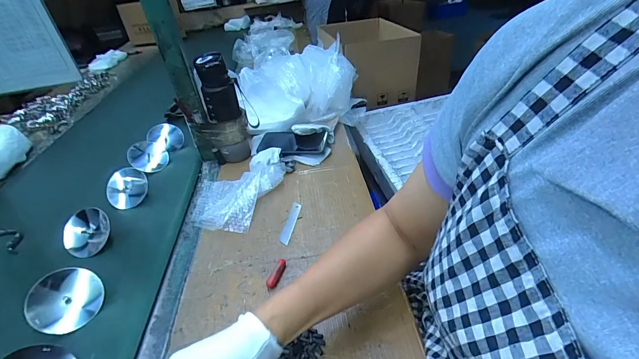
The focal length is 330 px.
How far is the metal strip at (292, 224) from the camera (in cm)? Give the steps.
Opposite edges: (298, 203), (282, 243)
Real size ≈ 7.8 cm
Size in pixels = sqrt((298 - 282)^2 + (243 - 203)^2) = 43 px
Distance from the camera = focal length * real size / size in pixels = 330 * 7.8 / 43 = 59.9 cm
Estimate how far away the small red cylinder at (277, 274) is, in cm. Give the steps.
Opposite edges: (285, 260), (268, 289)
Real size ≈ 5.1 cm
Size in pixels = sqrt((285 - 268)^2 + (289 - 260)^2) = 34 px
Distance from the camera = focal length * real size / size in pixels = 330 * 5.1 / 34 = 49.5 cm
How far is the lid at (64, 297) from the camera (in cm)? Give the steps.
Opposite edges: (24, 301), (103, 301)
Real size ≈ 11.1 cm
Size in pixels = 103 - 24 = 79 px
Distance from the camera = focal length * real size / size in pixels = 330 * 11.1 / 79 = 46.4 cm
